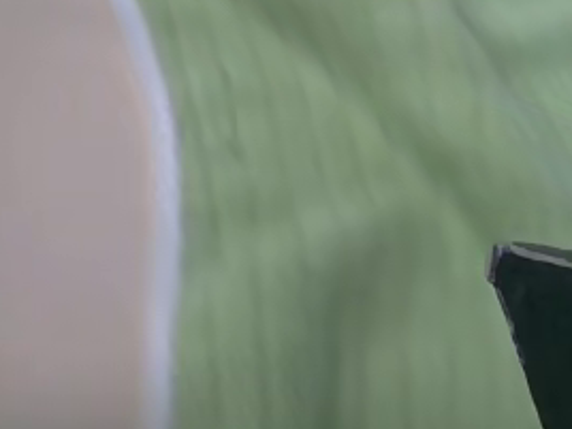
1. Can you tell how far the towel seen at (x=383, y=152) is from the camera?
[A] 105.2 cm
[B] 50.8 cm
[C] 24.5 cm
[C]
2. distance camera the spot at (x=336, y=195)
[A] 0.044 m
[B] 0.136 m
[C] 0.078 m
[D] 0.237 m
[D]
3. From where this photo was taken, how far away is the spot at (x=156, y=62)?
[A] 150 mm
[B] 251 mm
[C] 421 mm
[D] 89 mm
[B]
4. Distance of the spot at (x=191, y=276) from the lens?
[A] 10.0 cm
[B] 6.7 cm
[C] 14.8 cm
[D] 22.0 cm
[D]
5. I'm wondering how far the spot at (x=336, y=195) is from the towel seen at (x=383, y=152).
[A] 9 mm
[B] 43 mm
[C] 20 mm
[C]
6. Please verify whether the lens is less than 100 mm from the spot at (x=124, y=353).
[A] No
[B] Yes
[A]
